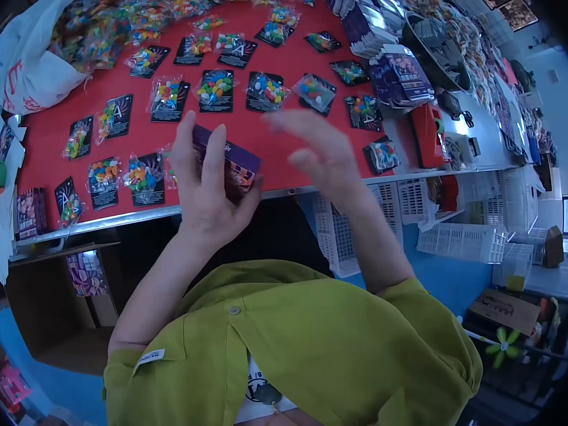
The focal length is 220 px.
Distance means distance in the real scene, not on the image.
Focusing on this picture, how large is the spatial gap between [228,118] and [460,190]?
1230 mm

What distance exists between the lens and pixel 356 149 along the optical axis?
0.402m

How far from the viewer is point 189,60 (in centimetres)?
31.7

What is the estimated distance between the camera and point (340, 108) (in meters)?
0.395

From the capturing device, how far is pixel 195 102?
0.322 meters

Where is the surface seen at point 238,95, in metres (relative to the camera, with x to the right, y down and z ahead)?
(-0.078, -0.209, 0.342)

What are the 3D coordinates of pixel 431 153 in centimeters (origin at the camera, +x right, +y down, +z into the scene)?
(35.1, -13.9, 41.7)

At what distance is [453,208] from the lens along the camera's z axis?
93.8 centimetres

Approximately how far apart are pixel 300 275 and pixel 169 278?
8.09 inches

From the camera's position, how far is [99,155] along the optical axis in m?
0.277

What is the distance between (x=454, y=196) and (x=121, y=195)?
1.370 m

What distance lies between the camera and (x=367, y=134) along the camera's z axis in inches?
15.97

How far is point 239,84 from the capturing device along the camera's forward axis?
1.118 ft

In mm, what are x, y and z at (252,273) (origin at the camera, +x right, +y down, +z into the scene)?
(-50, 96, 337)

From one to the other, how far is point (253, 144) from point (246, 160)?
0.543 feet

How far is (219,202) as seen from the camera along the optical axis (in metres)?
0.205

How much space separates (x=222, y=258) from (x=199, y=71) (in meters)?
0.352
